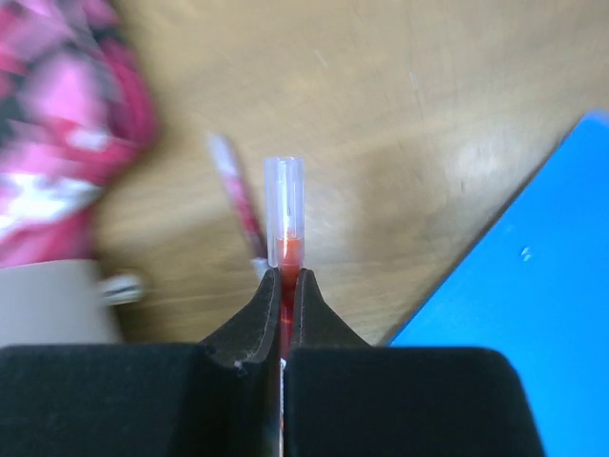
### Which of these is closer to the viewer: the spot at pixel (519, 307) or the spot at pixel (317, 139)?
Measured from the camera, the closer of the spot at pixel (519, 307) and the spot at pixel (317, 139) is the spot at pixel (519, 307).

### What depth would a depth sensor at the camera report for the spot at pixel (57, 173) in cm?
Looking through the camera, the spot at pixel (57, 173) is about 22.7 cm away.

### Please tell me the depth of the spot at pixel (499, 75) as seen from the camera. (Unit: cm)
From the viewpoint of this photo, the spot at pixel (499, 75) is 19.4 cm away.

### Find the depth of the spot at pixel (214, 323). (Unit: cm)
The camera is separated from the spot at pixel (214, 323) by 25.9 cm.

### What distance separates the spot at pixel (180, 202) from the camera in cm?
The distance from the camera to the spot at pixel (180, 202) is 25.5 cm.

